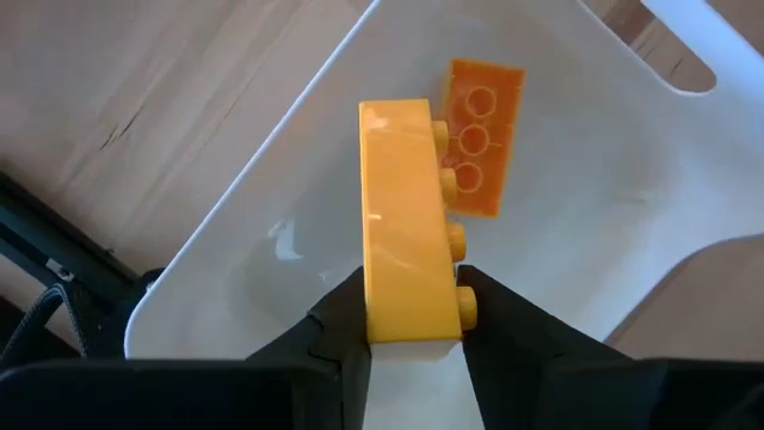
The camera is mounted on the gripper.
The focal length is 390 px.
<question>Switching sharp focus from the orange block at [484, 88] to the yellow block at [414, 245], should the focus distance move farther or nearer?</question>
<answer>nearer</answer>
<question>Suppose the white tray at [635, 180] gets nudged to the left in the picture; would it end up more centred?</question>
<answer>yes</answer>
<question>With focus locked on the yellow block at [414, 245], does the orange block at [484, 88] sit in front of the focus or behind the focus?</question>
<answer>behind the focus</answer>
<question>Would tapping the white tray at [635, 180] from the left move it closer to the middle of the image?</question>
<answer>no</answer>
